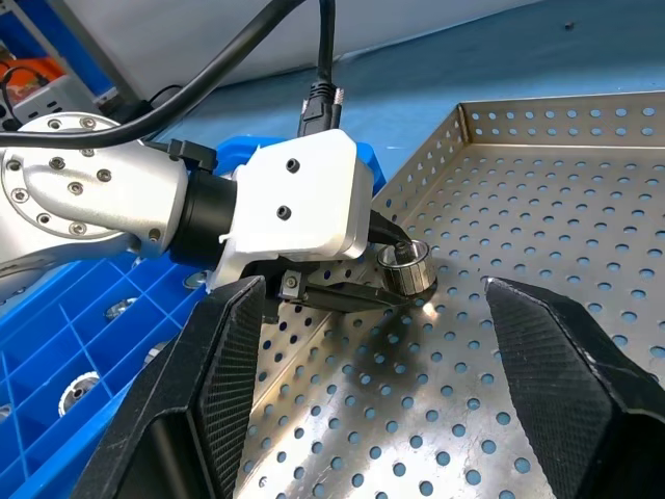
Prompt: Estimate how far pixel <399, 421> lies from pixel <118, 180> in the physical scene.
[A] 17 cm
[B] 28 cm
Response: [A] 17 cm

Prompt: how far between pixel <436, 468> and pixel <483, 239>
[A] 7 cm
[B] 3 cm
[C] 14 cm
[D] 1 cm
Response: [C] 14 cm

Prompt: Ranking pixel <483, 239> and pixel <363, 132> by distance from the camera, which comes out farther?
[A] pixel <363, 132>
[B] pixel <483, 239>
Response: [A] pixel <363, 132>

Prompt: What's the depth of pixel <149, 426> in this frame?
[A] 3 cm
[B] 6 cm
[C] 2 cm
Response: [B] 6 cm

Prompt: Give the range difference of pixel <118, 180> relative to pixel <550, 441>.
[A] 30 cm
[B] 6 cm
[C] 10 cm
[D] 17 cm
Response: [C] 10 cm

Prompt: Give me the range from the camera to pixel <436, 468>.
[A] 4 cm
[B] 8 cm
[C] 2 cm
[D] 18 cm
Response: [D] 18 cm

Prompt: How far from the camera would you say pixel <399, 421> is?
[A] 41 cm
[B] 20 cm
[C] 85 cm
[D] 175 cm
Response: [B] 20 cm

